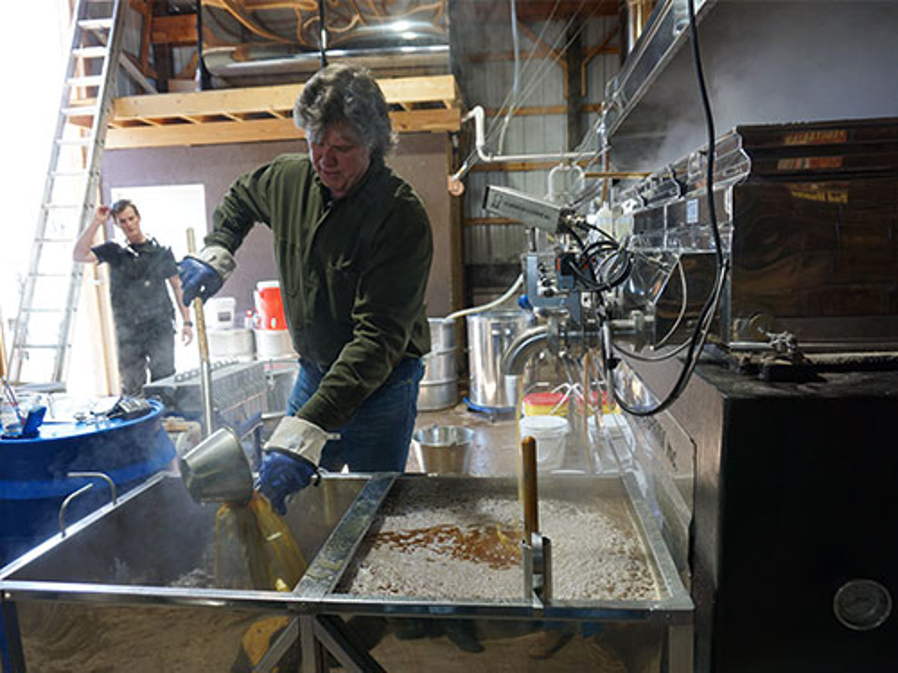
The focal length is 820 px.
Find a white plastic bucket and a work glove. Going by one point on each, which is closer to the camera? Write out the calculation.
White plastic bucket: at (546, 438), depth ≈ 390.0 cm
Work glove: at (291, 460), depth ≈ 191.2 cm
Comparison: 191.2 < 390.0
Answer: work glove
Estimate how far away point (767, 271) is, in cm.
159.3
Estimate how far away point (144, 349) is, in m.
5.326
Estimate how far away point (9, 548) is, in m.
2.553
